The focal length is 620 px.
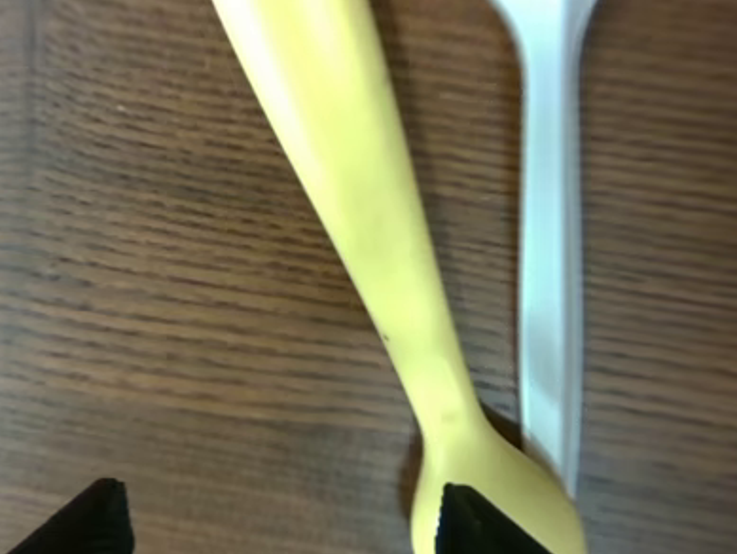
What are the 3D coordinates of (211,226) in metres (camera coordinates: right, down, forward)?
(-0.029, -0.009, 0.109)

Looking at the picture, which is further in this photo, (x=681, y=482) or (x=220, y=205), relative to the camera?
(x=681, y=482)

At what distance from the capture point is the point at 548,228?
115mm

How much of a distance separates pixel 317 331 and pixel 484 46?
0.058m

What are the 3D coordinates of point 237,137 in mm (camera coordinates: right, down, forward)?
(-23, -24, 105)

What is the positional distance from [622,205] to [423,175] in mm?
36

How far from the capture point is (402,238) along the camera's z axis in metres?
0.108

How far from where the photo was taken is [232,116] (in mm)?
104

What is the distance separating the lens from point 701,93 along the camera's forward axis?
111 millimetres

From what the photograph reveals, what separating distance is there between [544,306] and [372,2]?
62mm

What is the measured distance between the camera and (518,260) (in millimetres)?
118

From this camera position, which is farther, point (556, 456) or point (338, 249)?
point (556, 456)

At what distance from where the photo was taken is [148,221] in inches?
4.25

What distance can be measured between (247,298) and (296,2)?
2.06 inches

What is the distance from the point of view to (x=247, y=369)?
12.0 centimetres

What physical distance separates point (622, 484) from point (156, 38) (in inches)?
5.00

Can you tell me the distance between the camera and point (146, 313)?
11.4 centimetres

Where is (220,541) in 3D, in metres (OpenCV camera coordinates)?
(-0.033, 0.059, 0.133)

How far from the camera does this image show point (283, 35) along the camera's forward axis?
9.2cm
